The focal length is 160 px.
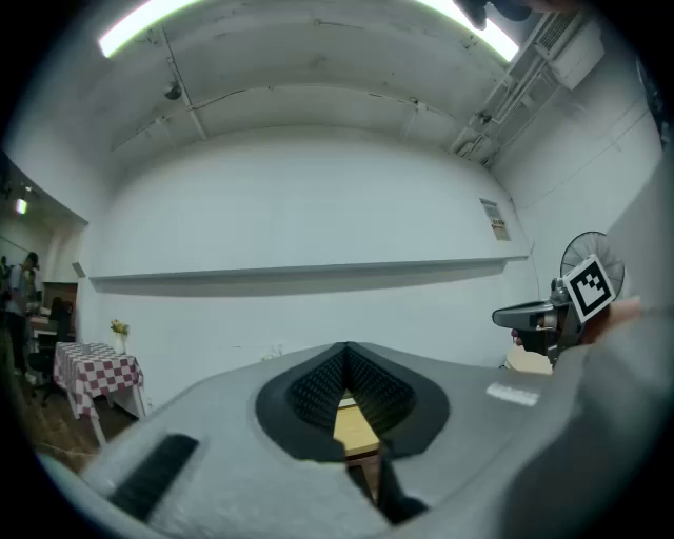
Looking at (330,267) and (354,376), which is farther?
(330,267)

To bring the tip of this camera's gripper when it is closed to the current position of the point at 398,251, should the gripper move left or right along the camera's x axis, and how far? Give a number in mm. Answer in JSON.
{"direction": "right", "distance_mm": 391}

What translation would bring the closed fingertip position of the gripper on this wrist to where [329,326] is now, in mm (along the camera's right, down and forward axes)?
(-90, 346, 914)

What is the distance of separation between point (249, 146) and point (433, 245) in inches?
75.07

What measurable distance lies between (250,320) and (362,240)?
0.941 meters

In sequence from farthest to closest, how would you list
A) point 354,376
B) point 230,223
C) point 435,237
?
point 435,237 → point 230,223 → point 354,376

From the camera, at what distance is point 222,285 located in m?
0.994

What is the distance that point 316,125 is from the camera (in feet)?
4.591

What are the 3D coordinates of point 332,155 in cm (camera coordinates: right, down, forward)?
(-8.3, -101.6, 126.0)

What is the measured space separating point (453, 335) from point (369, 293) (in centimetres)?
83.1

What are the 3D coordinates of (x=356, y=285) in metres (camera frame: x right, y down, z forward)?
(0.108, 0.132, 1.125)

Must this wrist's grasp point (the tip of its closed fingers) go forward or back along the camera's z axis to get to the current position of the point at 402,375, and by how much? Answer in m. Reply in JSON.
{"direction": "back", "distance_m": 0.046}

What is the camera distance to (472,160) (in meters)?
1.682

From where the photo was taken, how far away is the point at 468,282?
4.160ft

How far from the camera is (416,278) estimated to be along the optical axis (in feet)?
3.952

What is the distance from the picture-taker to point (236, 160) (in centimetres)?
113.5

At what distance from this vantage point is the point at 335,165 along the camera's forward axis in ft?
4.010

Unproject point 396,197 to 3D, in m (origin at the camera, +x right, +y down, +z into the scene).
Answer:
(0.451, -0.577, 1.204)

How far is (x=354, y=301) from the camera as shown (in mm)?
1092

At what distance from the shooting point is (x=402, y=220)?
3.760 ft

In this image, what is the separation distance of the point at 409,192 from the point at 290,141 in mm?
1227

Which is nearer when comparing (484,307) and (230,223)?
(230,223)

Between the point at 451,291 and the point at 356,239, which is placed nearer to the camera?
the point at 356,239

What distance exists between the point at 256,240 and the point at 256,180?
0.551m

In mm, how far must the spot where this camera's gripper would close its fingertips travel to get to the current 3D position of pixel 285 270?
962

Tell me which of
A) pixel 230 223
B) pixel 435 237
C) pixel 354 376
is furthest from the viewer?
pixel 435 237

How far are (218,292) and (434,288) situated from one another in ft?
5.494
